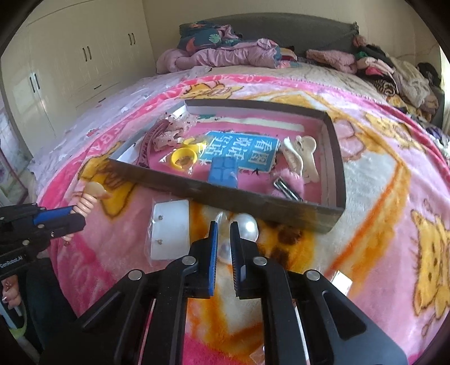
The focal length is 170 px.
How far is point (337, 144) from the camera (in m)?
0.181
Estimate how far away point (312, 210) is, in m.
0.129
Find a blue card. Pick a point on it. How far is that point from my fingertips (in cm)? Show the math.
Where the fingertips would meet: pixel (224, 232), depth ≈ 12.9 cm
Blue card: pixel (253, 151), depth ≈ 24.1 cm
Forward = object depth − fingertip depth = 24.1 − 12.9 = 11.2 cm
Right of the fingertips ≈ 4.2 cm
Down from the fingertips ≈ -8.4 cm
Straight-line distance = √(forward² + right² + down²) = √(11.2² + 4.2² + (-8.4)²) = 14.6 cm
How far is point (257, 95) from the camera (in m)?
0.433
